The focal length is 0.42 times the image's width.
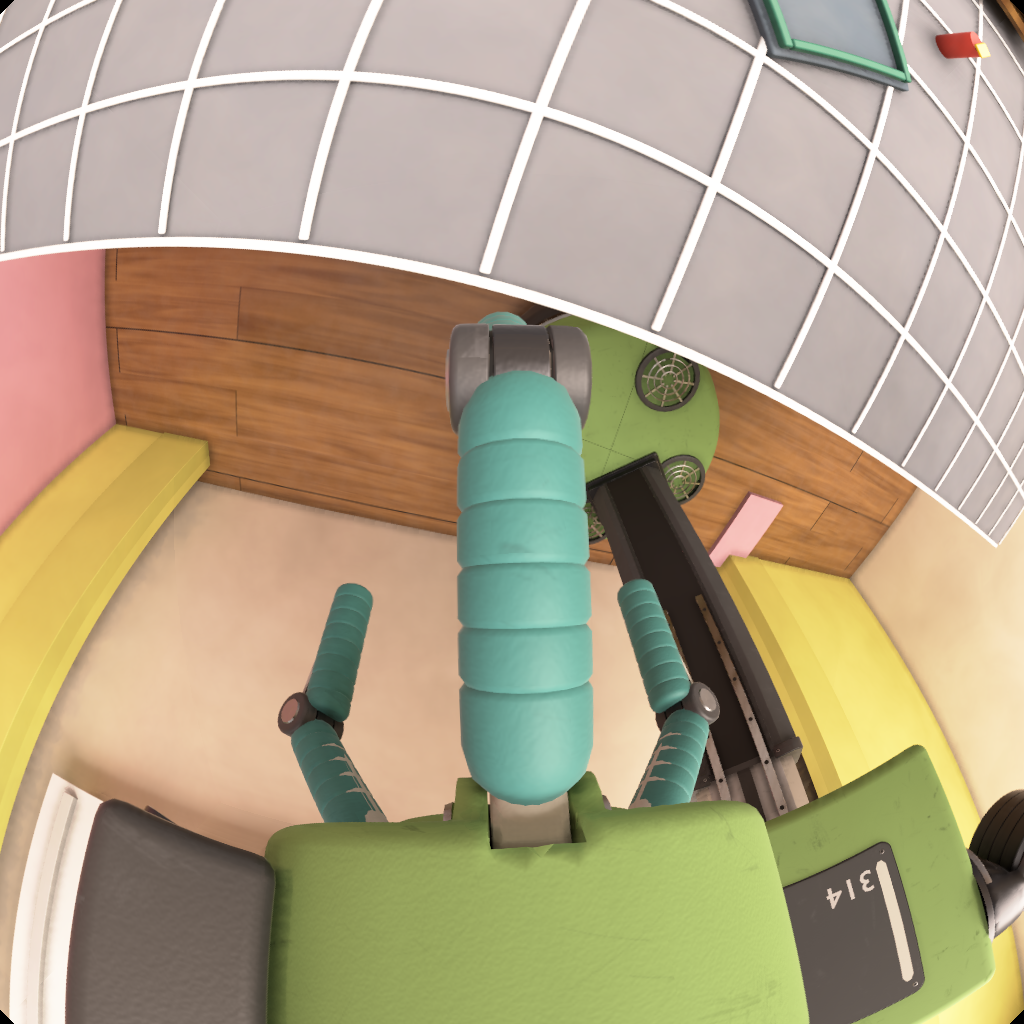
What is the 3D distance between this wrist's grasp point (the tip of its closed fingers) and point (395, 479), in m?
1.068

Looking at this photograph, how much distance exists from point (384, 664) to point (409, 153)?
903 millimetres

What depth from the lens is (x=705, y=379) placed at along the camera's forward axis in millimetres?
773

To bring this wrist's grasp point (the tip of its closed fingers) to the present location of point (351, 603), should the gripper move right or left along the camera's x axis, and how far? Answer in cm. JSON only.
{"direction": "left", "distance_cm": 4.8}

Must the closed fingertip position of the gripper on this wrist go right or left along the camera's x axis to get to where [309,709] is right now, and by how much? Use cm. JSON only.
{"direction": "left", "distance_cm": 5.1}

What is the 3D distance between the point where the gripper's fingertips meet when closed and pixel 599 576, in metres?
1.247

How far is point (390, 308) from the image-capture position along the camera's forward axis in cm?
87.1

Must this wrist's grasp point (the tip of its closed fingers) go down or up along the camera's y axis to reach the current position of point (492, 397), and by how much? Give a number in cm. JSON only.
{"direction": "up", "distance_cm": 1.7}

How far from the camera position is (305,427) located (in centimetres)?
103.0

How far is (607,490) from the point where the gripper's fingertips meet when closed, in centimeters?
75.9

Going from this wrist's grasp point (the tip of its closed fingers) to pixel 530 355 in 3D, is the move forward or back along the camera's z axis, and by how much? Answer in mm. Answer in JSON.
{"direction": "back", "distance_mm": 86}

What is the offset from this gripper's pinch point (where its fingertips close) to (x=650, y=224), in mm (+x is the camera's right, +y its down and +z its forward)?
(78, -158, 54)

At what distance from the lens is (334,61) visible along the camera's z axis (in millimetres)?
117

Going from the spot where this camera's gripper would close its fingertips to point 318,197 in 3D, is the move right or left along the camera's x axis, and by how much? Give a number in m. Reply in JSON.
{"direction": "left", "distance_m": 0.095}

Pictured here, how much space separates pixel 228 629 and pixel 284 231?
35.15 inches

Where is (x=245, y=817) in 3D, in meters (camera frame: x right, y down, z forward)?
(-0.458, 0.525, 0.508)

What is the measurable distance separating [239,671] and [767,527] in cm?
159.3

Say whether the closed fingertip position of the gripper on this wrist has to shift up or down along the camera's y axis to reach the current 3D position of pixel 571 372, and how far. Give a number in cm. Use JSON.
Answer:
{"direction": "up", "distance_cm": 2.0}

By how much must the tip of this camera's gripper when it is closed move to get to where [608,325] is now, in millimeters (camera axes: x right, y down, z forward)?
(58, -108, 87)

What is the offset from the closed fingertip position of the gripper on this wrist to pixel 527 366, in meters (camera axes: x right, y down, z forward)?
(0.006, -0.021, -0.086)
